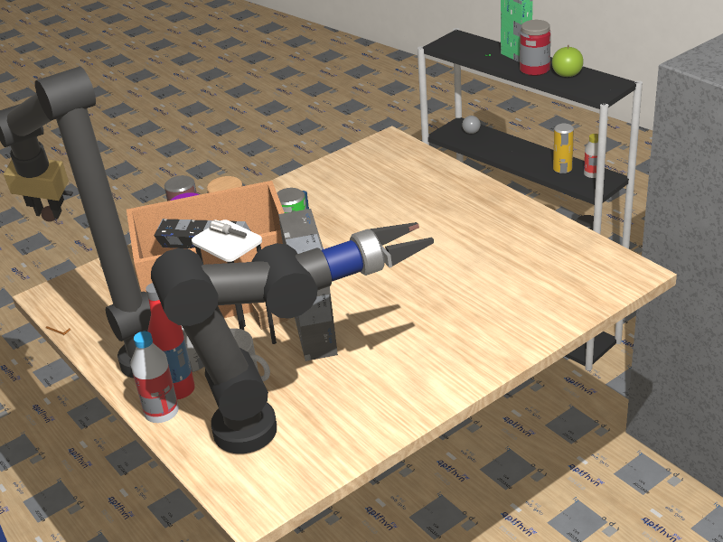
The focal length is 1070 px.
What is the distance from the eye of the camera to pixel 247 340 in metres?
1.956

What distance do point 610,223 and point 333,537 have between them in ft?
5.472

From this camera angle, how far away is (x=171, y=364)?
1893 millimetres

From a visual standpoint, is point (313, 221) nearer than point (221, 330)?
No

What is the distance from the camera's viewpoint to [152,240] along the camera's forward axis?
7.238ft

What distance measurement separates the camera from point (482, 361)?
1.959 meters

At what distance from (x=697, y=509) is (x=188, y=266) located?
5.596 ft

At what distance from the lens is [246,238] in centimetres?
191.2

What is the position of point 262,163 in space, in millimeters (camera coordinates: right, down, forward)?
(-404, -440, 4384)

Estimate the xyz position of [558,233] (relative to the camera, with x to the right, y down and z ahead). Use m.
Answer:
(0.416, -0.079, 2.274)

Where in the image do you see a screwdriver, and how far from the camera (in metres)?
[224,228], 1.914 metres

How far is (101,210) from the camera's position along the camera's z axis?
182.8cm

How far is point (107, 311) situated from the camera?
76.54 inches

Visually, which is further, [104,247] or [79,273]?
[79,273]

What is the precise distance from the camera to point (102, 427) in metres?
3.176

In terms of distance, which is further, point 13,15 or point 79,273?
point 13,15

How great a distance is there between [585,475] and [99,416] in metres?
1.427

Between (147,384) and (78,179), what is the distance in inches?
14.44
